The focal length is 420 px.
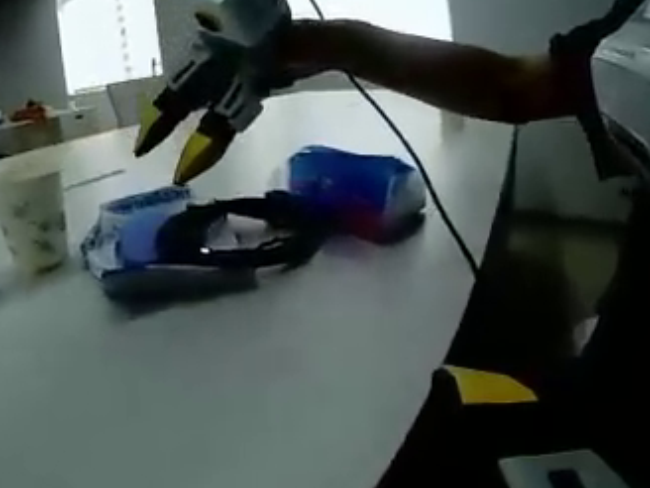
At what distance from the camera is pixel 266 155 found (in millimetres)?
682

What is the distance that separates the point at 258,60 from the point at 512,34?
217.2cm

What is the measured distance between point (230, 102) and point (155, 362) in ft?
0.74

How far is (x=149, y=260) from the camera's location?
0.30 m

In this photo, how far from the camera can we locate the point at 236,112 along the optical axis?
1.090 feet

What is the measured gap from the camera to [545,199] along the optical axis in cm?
225.8

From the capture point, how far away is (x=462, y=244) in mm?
334

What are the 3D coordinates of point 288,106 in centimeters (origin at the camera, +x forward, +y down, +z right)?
(138.7, -46.9, -11.6)

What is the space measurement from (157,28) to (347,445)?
3690 millimetres

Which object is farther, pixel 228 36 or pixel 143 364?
pixel 228 36

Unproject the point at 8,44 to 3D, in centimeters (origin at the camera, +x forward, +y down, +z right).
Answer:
(419.2, -277.9, -436.7)

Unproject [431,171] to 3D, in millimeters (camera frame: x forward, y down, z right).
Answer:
(538, -89, 143)

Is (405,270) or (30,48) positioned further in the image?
(30,48)

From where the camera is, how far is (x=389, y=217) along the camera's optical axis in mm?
352

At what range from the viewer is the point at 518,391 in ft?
0.31

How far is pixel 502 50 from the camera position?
2003 mm

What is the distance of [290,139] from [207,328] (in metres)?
0.62

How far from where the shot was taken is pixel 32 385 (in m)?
0.18

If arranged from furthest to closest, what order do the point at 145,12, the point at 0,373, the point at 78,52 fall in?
the point at 78,52, the point at 145,12, the point at 0,373

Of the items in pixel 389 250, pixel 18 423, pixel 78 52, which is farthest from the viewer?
pixel 78 52

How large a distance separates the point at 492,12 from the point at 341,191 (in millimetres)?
2170

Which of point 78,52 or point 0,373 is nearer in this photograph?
point 0,373

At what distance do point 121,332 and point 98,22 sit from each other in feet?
14.51
